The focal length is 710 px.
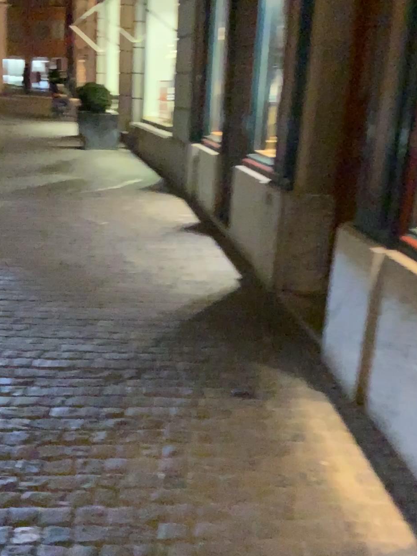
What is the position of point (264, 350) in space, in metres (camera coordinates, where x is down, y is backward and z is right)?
(0.39, -3.78, 0.30)

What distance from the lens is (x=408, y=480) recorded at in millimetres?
2587

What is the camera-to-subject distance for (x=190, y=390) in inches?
128

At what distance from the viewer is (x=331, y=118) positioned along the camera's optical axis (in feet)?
14.8

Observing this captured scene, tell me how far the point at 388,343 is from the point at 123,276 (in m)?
2.38

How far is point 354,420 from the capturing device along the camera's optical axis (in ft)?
10.1

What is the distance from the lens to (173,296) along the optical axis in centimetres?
456

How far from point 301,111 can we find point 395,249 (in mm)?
1858

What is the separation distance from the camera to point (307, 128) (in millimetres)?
4542

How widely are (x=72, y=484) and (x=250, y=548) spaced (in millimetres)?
689

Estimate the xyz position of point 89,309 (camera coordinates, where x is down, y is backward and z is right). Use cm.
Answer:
(19, -425, -71)

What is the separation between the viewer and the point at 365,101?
14.5ft

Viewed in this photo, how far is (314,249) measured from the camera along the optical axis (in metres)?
4.63

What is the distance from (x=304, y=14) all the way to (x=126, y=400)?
2.79 metres

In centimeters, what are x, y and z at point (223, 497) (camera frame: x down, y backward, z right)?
(76, -241, 5)

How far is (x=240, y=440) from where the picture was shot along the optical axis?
282 centimetres
